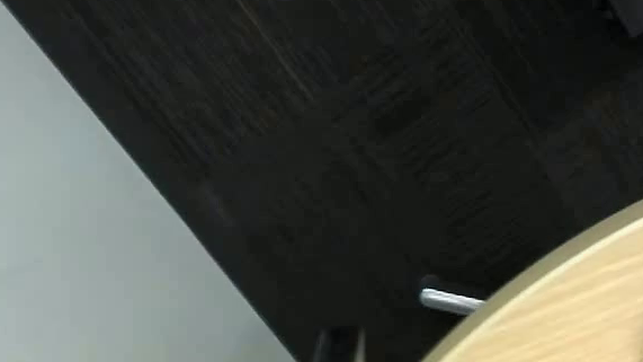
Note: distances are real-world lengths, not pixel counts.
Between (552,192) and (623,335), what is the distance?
2.329 feet

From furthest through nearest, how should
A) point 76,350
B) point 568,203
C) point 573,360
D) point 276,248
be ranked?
point 276,248 → point 568,203 → point 76,350 → point 573,360

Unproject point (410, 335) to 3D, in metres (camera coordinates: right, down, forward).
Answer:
(0.124, 0.215, 1.133)

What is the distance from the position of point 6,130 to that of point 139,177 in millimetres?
222

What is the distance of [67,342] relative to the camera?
73.0 cm

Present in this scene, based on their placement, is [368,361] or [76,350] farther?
[368,361]

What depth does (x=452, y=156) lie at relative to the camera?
3.556ft

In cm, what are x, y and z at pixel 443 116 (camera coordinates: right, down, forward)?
(15.9, -8.3, 107.6)

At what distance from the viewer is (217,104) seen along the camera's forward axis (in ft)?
3.666

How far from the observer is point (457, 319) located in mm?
1122

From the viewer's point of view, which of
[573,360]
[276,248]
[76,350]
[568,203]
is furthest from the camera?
[276,248]

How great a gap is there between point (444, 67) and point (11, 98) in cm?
50.2

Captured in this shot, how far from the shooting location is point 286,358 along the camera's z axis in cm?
109.1

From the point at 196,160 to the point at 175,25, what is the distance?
173mm

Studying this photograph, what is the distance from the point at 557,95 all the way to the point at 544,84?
2.3 centimetres

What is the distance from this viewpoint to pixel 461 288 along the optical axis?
1106mm

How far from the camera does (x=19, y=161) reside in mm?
872

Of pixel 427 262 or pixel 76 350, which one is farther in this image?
pixel 427 262

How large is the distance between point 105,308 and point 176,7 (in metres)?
0.444

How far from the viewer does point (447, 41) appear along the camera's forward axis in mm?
1058

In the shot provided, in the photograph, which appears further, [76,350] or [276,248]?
[276,248]

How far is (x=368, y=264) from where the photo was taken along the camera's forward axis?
44.32 inches

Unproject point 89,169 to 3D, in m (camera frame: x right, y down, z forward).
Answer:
(-0.259, -0.010, 0.986)
